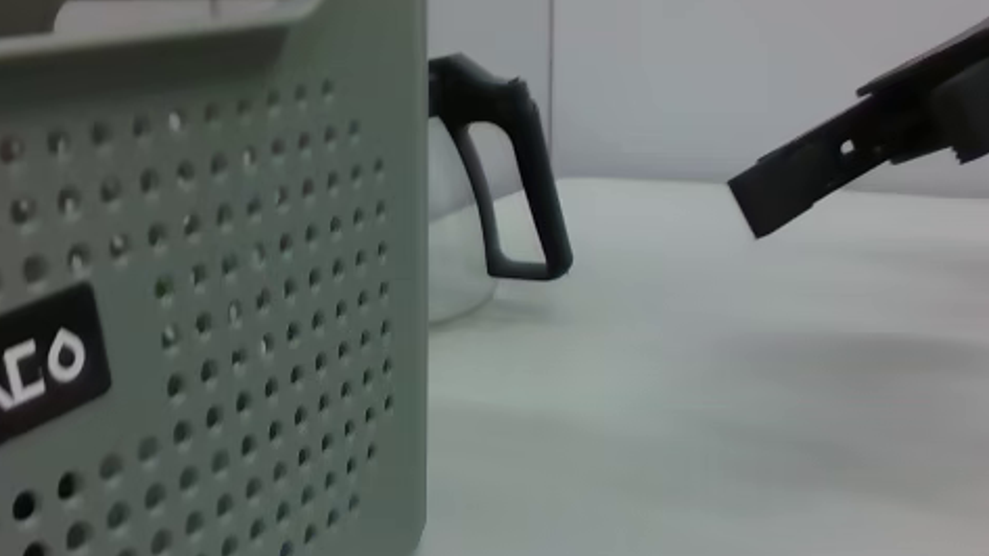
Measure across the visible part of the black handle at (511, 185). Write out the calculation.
Physical size ≈ 10.8 cm
Endpoints: (462, 55), (546, 278)
Size in the image = √((546 - 462)² + (278 - 55)²) = 238 px
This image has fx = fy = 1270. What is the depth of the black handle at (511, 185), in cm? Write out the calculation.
Distance from the camera = focal length · physical size / size in the image = 1270 · 10.8 / 238 = 57.6 cm
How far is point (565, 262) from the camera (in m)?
0.591
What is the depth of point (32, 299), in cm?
22.2
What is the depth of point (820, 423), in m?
0.468
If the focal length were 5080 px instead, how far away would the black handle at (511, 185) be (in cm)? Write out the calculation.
Distance from the camera = focal length · physical size / size in the image = 5080 · 10.8 / 238 = 230.5 cm
